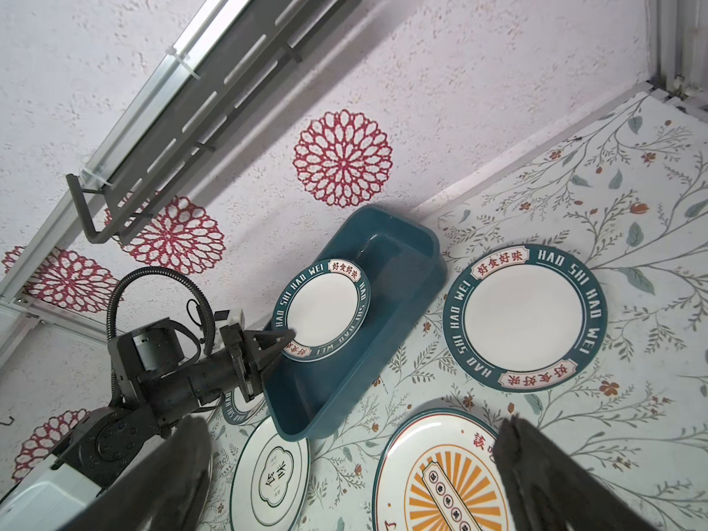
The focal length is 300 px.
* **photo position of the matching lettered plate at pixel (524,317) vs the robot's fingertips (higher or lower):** Higher
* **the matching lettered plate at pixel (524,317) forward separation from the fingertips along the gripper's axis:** 24.2 cm
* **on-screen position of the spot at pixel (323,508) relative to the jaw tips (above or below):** Below
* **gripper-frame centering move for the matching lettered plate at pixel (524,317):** Right by 20.7 cm and down by 13.6 cm
